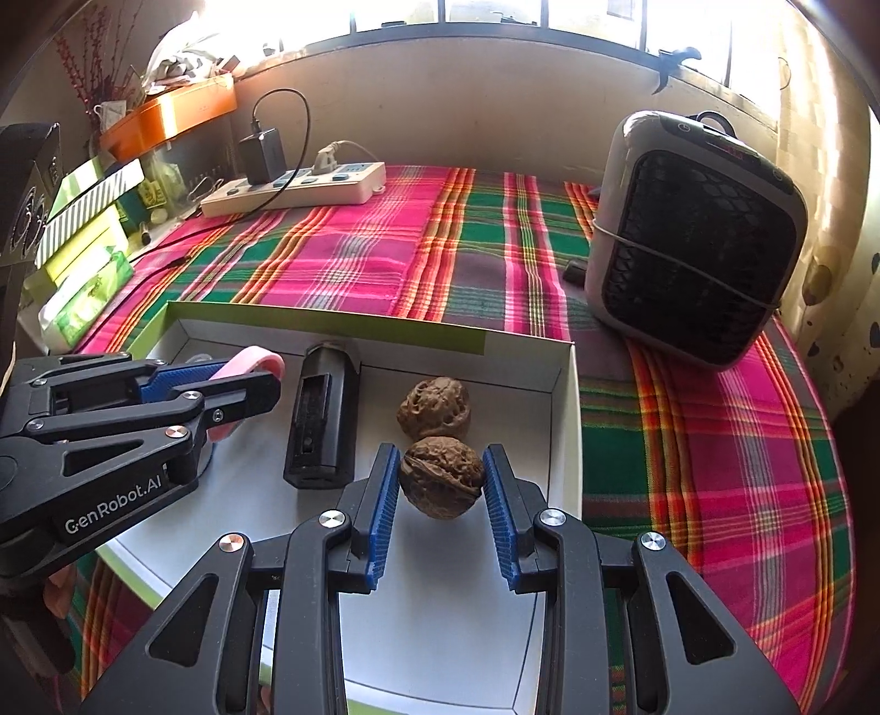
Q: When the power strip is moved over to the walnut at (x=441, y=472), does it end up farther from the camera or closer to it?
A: closer
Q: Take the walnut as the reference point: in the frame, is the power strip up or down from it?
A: up
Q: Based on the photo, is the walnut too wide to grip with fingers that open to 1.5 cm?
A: yes
